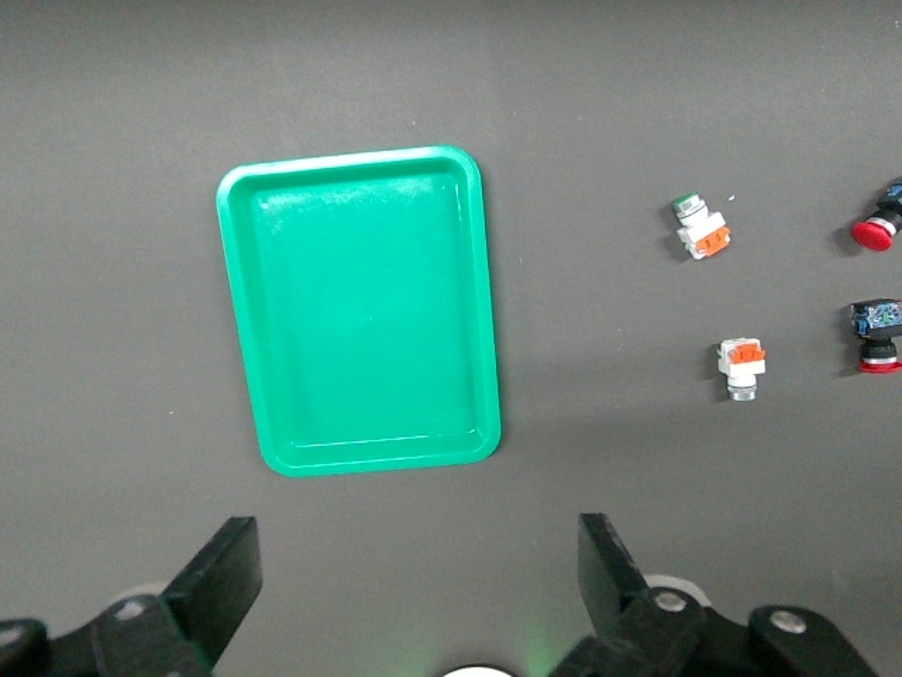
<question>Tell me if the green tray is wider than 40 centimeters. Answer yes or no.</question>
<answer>no</answer>
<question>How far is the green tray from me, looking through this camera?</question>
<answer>Looks like 57.6 centimeters.</answer>
